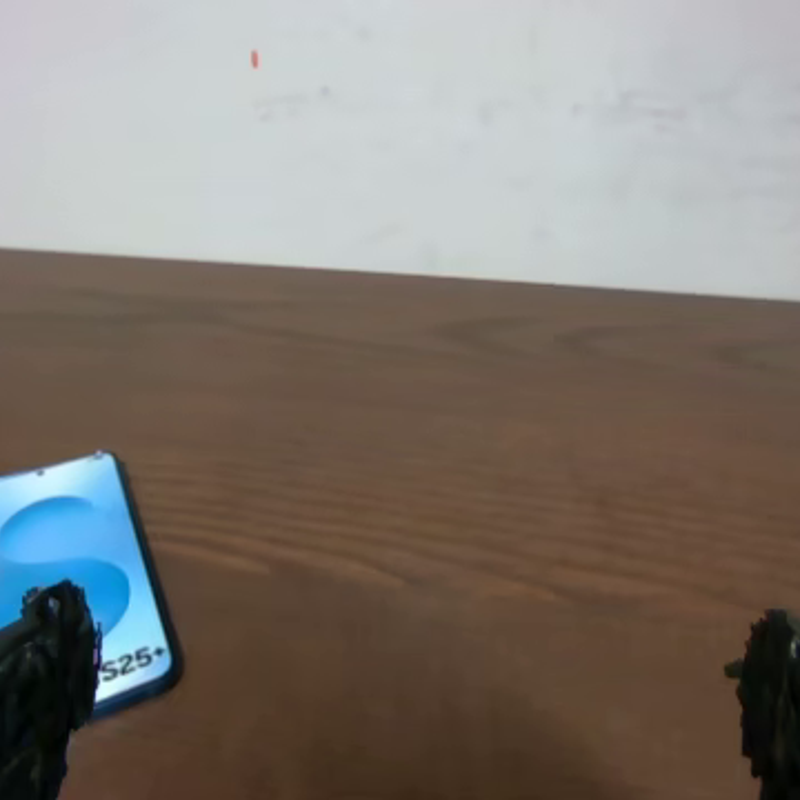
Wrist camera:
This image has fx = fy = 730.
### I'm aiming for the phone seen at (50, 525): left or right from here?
Left

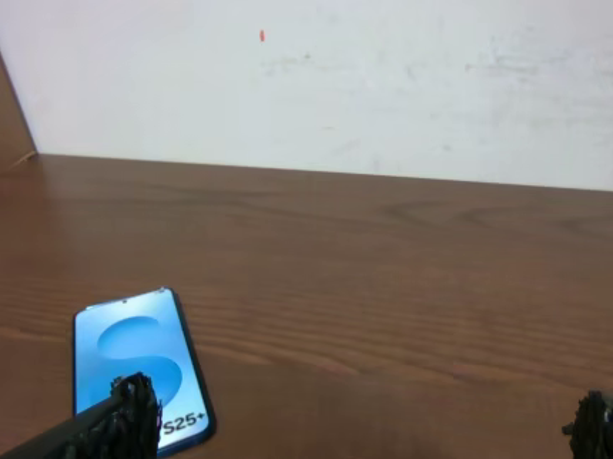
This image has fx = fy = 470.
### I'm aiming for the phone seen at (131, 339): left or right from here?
Left

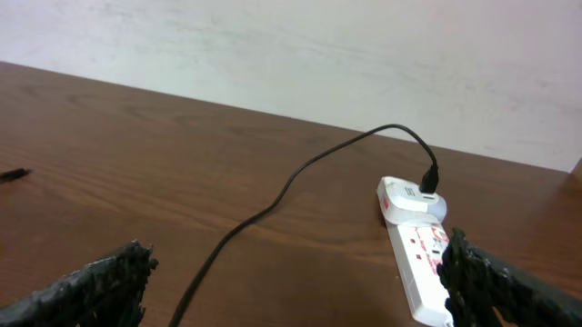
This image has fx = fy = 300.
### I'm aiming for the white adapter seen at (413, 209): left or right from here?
Right

